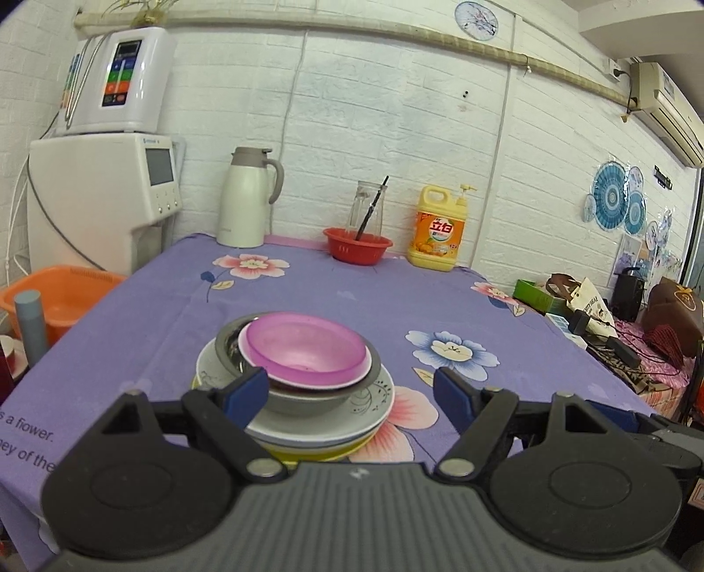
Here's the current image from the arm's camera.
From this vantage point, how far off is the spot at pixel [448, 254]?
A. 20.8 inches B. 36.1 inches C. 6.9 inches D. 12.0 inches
B
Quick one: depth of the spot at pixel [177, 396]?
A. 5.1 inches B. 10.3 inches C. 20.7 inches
B
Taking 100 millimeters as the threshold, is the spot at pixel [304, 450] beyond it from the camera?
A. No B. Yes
B
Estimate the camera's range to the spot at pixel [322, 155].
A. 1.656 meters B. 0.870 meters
B
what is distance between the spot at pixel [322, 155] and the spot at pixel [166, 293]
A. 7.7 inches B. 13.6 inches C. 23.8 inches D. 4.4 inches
C
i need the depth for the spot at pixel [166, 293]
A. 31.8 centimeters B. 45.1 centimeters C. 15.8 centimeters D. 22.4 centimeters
B
